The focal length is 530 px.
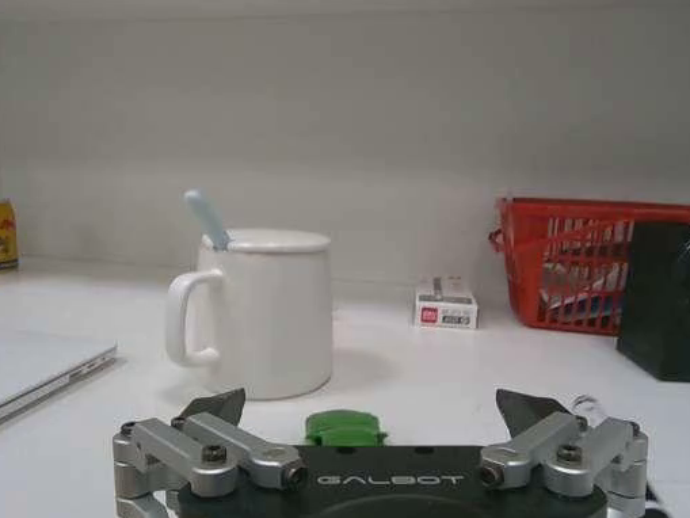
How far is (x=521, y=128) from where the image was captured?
24.51 inches

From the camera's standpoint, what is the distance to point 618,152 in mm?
604

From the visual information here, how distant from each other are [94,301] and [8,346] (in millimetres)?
192

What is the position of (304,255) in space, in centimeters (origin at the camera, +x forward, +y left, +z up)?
(31.5, 2.4, 0.2)

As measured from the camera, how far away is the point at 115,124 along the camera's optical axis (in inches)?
28.76

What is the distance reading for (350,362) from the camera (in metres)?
0.388

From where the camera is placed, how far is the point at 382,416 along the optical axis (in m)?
0.302

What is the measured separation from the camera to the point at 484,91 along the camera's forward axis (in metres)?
0.624

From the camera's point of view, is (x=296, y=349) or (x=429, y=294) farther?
(x=429, y=294)

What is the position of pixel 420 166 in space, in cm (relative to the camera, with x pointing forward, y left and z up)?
(65.3, -9.3, 11.3)

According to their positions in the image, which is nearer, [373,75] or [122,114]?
[373,75]

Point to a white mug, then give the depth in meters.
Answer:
(259, 312), 0.309 meters

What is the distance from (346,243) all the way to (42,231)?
18.15 inches

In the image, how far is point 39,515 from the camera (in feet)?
0.669

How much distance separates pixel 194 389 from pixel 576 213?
1.112 ft

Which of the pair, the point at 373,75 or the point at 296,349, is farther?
the point at 373,75

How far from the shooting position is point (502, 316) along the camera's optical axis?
1.753 ft

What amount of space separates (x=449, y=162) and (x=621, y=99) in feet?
0.655
